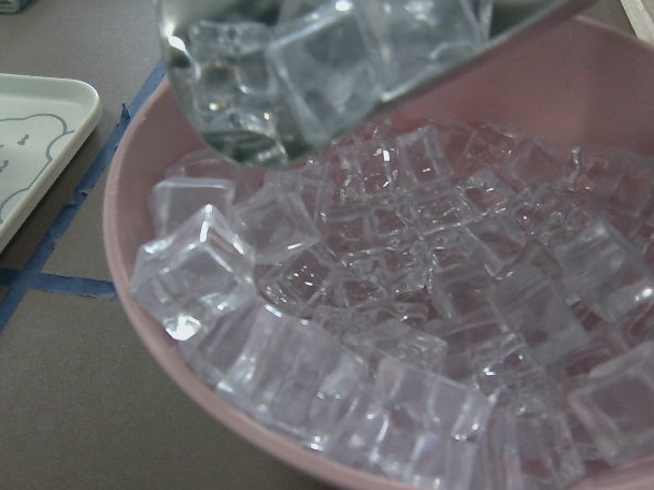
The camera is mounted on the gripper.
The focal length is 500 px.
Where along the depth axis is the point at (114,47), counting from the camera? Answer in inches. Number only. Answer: 14.9
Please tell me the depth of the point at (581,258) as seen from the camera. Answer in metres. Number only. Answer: 0.163
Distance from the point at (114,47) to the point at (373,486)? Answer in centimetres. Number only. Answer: 38.1
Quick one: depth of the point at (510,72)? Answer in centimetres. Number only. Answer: 22.0
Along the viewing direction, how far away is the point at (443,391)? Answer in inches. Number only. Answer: 4.6
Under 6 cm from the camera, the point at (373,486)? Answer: No.
